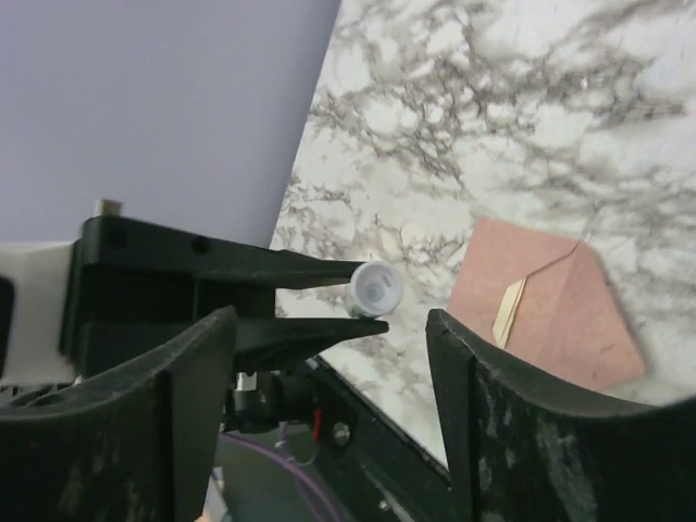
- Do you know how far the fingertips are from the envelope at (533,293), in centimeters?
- 30.3 centimeters.
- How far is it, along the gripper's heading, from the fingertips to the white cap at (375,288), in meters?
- 0.014 meters.
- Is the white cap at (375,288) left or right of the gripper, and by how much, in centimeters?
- 1.5 centimeters right.
